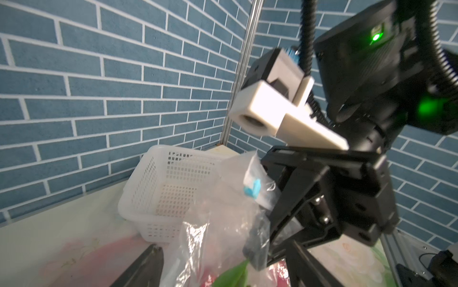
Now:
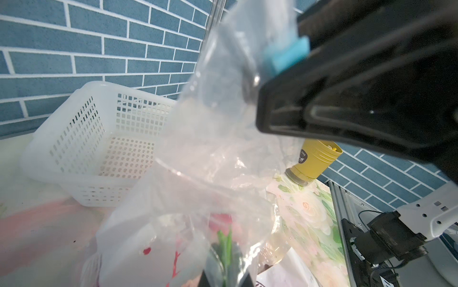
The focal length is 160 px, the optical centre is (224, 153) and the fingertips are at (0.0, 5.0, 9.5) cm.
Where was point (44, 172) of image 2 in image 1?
[130, 213]
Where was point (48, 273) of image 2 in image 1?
out of view
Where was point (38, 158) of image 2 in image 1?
[126, 205]
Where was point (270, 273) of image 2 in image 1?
out of view
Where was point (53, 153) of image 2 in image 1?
[133, 200]
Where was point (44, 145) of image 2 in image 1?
[129, 195]
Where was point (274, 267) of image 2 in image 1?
out of view
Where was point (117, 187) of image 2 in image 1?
[172, 225]
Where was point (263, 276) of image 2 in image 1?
out of view
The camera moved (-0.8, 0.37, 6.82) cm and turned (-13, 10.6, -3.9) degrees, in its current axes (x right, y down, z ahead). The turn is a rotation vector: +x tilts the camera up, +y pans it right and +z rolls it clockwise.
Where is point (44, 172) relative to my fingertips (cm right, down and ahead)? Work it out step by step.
Match in image 1: (130, 213)
Lens distortion: small
With the camera's turn undone = (130, 213) rotated by (13, -10.6, 3.9) degrees = (89, 172)
Shift in x = 89 − 44 = 45 px
Pixels from centre = 89 − 224 = -135 px
Depth = (focal length × move right − pixels from centre × move ahead) ÷ shift = (160 × (-0.8) − (-135) × 6.82) ÷ 45 = (-128 − (-920.7)) ÷ 45 = 792.7 ÷ 45 = 17.6 cm
Right of the camera ≈ -19.7 cm
Down from the camera ≈ 1.8 cm
From the fingertips = (right, down, depth) − fingertips = (-19.7, 1.8, 17.6) − (0.0, 5.0, 9.5) = (-19.7, -3.2, 8.1) cm
If I closed now, would that point be between the fingertips? no
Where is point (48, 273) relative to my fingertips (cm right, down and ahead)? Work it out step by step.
Match in image 1: out of view, so can't triangulate
Depth ≈ 19.2 cm
Right of the camera ≈ -21.3 cm
Down from the camera ≈ 13.5 cm
From the fingertips = (right, down, depth) − fingertips = (-21.3, 13.5, 19.2) − (0.0, 5.0, 9.5) = (-21.3, 8.5, 9.7) cm
If I closed now, would that point be between the fingertips? no
